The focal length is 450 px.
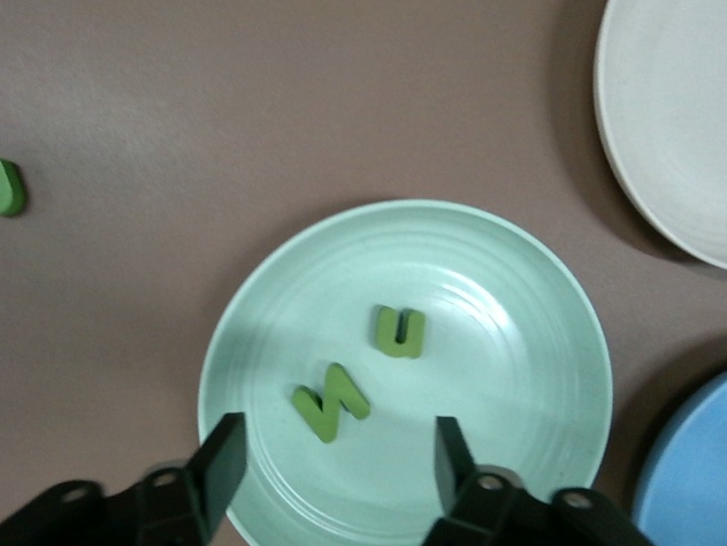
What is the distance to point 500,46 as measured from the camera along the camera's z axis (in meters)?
0.22

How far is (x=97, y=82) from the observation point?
20.8 cm

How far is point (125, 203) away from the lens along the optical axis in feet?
0.70

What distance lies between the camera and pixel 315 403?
220 mm

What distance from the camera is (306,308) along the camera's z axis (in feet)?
0.72

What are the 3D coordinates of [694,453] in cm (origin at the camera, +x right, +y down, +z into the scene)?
(18.4, 10.0, 24.3)

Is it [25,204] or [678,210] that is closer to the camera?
[25,204]

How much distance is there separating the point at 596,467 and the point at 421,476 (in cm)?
8.8

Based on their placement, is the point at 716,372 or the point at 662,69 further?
the point at 716,372

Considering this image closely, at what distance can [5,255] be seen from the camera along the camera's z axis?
8.32 inches

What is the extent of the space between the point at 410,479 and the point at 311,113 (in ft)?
0.64

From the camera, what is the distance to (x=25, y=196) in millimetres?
210

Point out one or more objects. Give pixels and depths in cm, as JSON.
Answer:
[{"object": "plate", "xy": [514, 342], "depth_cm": 23.1}]

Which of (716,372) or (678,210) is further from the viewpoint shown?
(716,372)

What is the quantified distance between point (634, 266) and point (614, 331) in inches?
1.45

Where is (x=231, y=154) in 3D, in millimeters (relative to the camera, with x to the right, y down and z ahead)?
(-64, -57, 217)

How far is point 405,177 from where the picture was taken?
22.5 cm

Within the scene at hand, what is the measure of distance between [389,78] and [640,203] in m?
0.14
